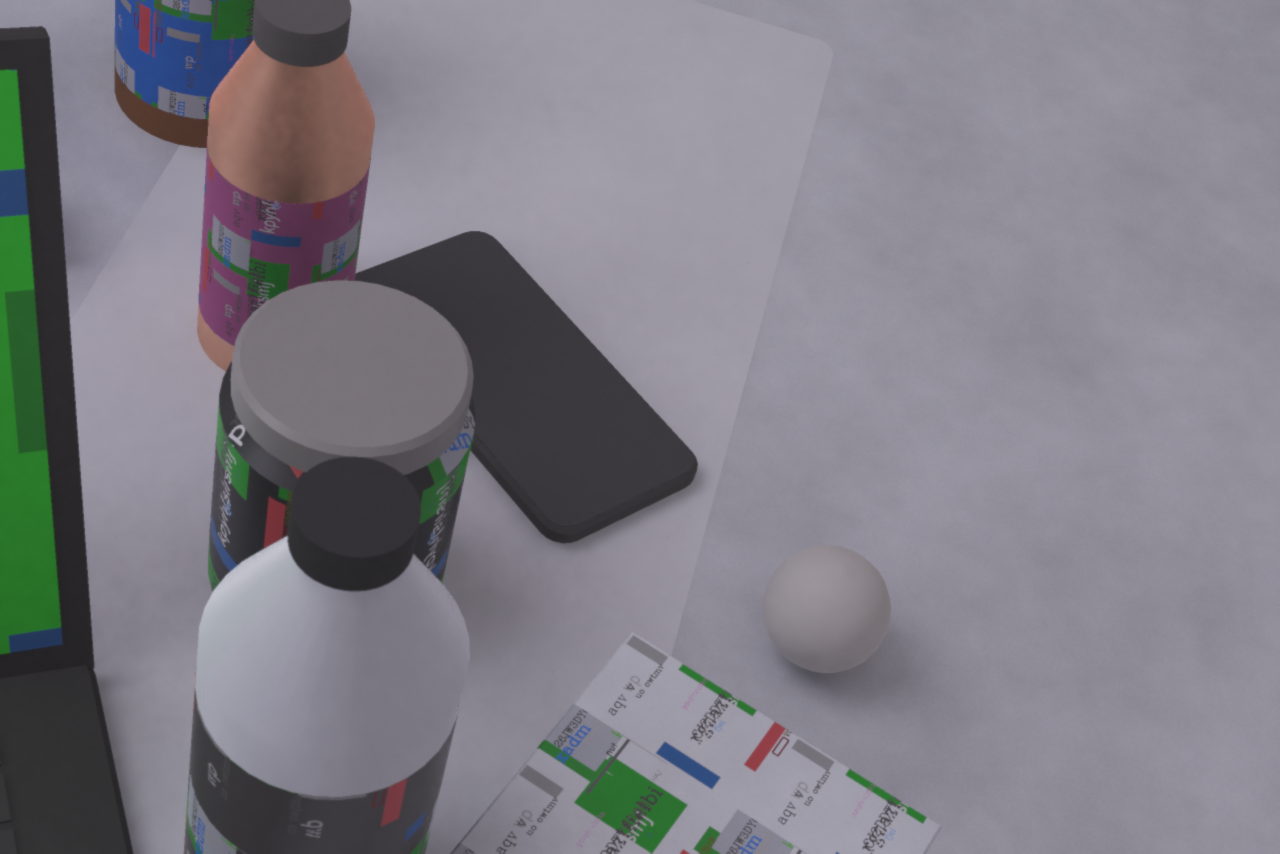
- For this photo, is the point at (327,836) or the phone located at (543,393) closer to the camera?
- the point at (327,836)
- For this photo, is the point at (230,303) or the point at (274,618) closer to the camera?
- the point at (274,618)
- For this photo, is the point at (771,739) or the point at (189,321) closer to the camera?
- the point at (771,739)
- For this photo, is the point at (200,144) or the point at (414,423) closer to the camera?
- the point at (414,423)
